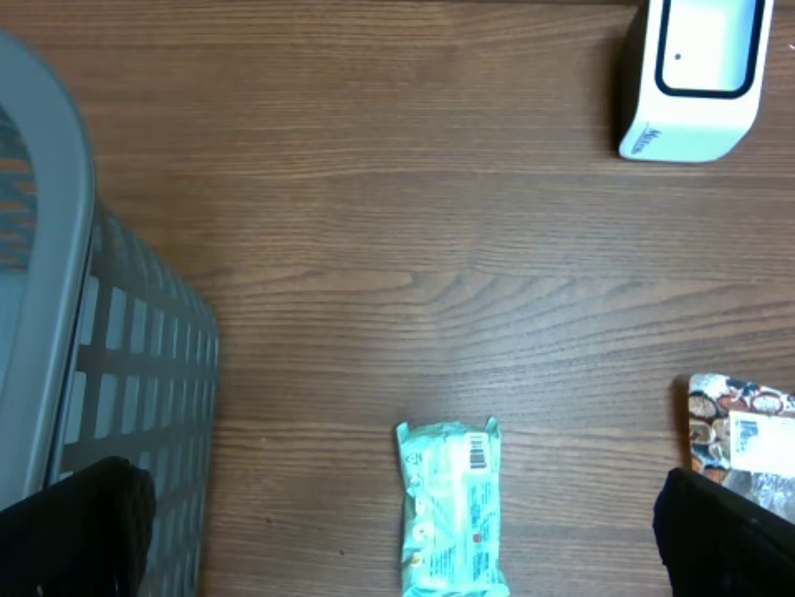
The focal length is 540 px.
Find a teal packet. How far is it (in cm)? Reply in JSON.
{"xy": [451, 450], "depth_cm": 39.4}
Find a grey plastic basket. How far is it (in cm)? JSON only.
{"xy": [42, 334], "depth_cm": 15.2}
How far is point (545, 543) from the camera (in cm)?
40.2
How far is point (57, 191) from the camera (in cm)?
15.8
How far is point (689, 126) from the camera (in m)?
0.40
